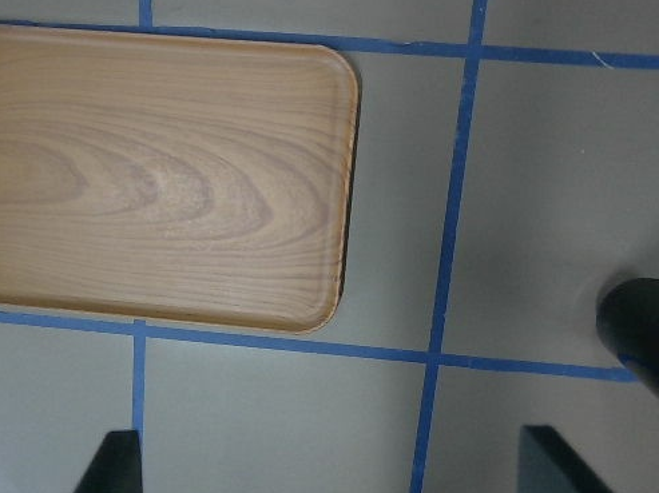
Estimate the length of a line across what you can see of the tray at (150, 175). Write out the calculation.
Actual size: about 22.1 cm
Edges: (140, 315), (159, 37)
Size in the image = sqrt((159 - 140)^2 + (315 - 37)^2) = 279 px
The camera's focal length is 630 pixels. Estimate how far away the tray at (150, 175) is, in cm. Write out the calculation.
Distance from the camera = focal length * actual size / size in the image = 630 * 22.1 / 279 = 49.9 cm
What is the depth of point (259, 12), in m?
0.456
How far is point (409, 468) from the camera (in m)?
0.524
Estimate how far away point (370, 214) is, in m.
0.481
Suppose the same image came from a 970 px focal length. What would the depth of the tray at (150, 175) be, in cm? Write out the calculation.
Distance from the camera = focal length * actual size / size in the image = 970 * 22.1 / 279 = 76.8 cm
